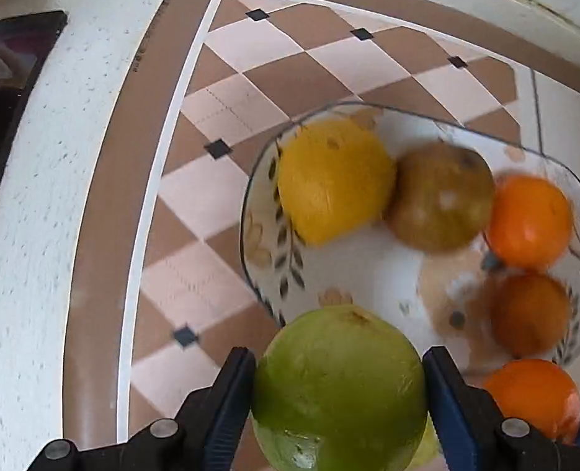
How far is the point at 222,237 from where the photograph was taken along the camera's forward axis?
23.0 cm

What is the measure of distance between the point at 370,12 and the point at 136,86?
0.191 meters

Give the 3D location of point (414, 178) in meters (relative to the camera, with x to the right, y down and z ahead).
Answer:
(0.062, -0.029, 0.183)

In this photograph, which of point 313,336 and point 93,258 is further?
point 93,258

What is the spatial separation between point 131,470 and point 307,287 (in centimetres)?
16.6

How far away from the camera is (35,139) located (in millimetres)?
232

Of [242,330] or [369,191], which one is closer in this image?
[369,191]

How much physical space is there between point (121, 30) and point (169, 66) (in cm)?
6.4

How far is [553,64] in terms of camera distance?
0.923 ft

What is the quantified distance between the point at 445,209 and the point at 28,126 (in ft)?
0.963

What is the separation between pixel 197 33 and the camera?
0.254 metres

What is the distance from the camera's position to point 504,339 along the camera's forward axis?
202mm

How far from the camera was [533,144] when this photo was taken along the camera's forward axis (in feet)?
0.861

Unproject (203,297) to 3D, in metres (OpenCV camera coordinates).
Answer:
(-0.052, 0.037, 0.224)

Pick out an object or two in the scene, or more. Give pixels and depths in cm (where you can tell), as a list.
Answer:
- brown-and-pink checkered mat [233,93]: 24.7 cm
- green round fruit [340,416]: 8.6 cm
- yellow fruit [334,181]: 17.4 cm
- glass floral plate [252,228]
- brownish fruit [440,195]: 17.7 cm

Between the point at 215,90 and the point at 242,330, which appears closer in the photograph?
the point at 242,330

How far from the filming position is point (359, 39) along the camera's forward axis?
26.3 cm

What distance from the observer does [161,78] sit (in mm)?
245
